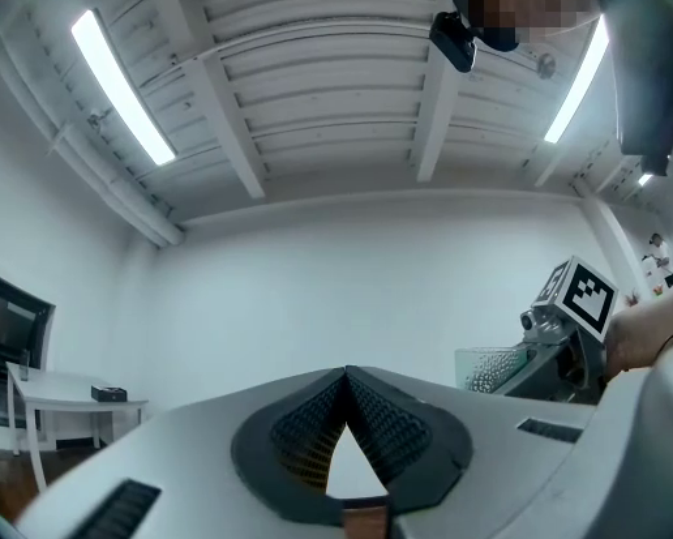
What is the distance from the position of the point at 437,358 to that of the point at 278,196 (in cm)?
196.4

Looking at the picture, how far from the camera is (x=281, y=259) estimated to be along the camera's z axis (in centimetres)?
168.7

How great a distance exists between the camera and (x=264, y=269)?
1668 millimetres

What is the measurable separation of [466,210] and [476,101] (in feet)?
3.393

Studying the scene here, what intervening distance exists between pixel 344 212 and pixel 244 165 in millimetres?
981

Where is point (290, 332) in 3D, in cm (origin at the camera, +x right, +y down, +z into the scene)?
(-35.1, 47.4, 143.5)

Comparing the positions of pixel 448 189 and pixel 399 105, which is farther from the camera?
pixel 448 189

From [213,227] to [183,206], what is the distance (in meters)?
0.614

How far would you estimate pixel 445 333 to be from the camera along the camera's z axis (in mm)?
1289

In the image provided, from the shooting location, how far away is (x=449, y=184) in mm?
1680

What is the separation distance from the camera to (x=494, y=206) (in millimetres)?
1654

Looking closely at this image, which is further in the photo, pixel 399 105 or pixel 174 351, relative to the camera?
pixel 174 351

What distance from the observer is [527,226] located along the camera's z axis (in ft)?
4.991

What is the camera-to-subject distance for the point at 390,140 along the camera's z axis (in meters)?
1.577

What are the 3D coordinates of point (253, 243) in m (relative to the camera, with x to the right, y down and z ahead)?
(-0.789, -0.245, 1.790)

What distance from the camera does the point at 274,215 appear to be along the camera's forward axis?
1890 mm

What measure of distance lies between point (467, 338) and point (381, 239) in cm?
105.6

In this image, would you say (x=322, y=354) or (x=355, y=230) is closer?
(x=322, y=354)

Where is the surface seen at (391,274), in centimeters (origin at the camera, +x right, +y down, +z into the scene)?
(44.0, 4.3, 151.8)

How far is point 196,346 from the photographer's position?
145.0 centimetres

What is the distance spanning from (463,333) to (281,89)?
2.312 metres
